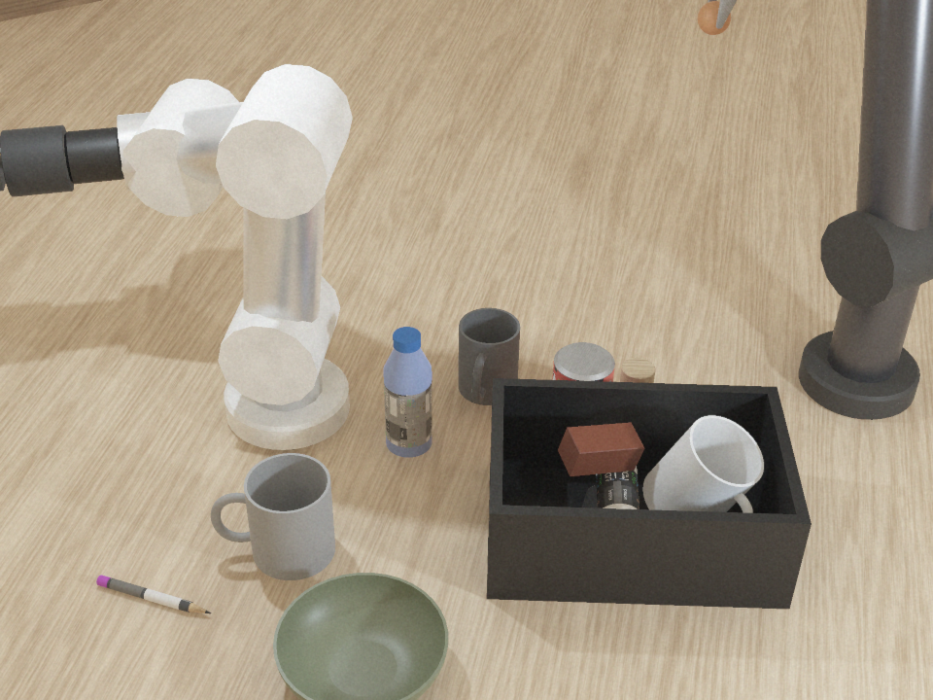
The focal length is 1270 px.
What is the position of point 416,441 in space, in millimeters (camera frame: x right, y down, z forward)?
(-56, 102, 1408)

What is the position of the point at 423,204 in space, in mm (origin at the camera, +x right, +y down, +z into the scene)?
(-63, -211, 1843)

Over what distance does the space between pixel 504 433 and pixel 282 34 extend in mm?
1194

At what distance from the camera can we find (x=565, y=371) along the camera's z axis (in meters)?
1.35

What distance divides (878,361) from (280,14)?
1381 mm

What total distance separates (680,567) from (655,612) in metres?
0.06

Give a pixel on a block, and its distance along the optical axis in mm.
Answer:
(601, 449), 1276 mm

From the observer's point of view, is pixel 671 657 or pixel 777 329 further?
pixel 777 329

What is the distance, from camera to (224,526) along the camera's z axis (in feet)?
4.19

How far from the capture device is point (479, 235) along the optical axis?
1.78 metres

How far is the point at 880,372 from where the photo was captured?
1.47 meters

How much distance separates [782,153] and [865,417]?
2.078 ft

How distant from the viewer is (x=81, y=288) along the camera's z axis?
5.474 ft

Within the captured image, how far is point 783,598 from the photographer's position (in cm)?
124.5

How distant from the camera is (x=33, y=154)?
134.3 cm

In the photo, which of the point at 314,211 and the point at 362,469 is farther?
the point at 362,469

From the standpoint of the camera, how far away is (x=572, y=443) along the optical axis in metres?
1.28

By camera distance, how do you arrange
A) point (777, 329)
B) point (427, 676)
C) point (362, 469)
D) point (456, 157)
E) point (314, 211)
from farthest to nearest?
point (456, 157)
point (777, 329)
point (362, 469)
point (314, 211)
point (427, 676)
